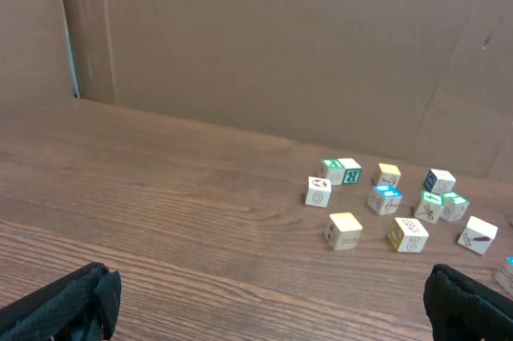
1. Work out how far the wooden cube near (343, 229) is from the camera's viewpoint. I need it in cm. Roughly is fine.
35 centimeters, roughly.
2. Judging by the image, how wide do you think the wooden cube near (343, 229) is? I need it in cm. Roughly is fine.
Looks like 4 centimeters.
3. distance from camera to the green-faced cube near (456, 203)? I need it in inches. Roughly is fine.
17 inches, roughly.
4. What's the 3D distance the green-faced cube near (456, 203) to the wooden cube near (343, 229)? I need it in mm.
195 millimeters or so.
